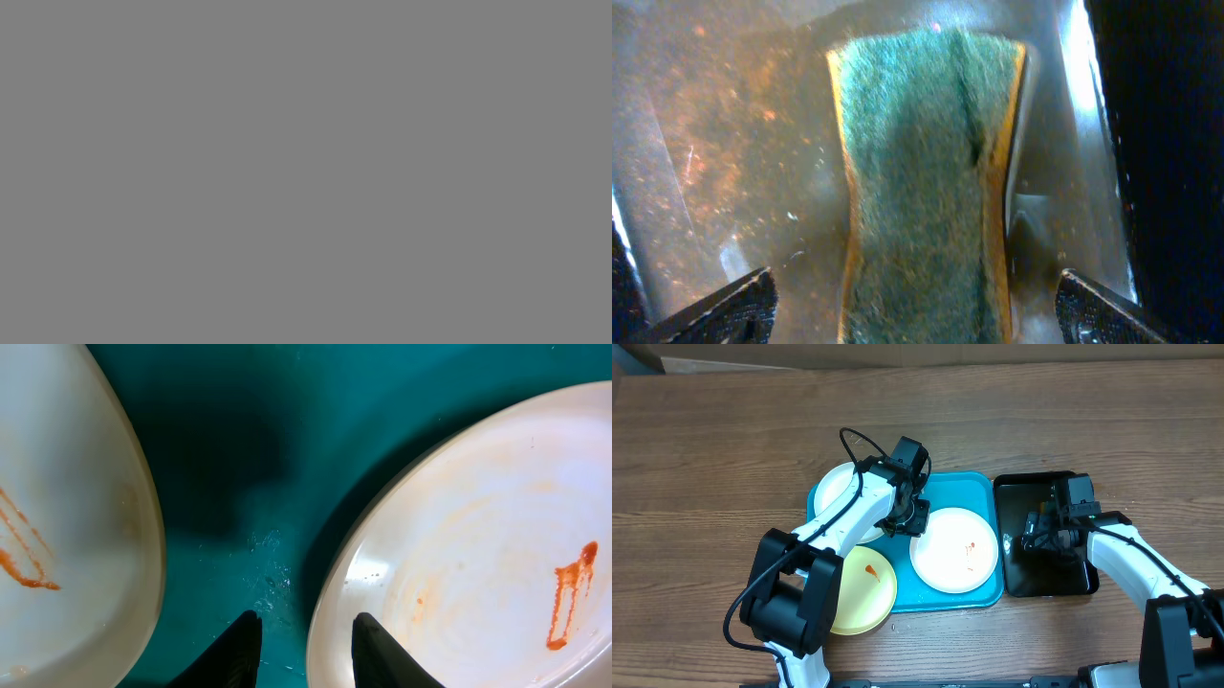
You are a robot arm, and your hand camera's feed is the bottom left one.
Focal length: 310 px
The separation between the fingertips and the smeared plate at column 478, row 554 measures 8 cm.
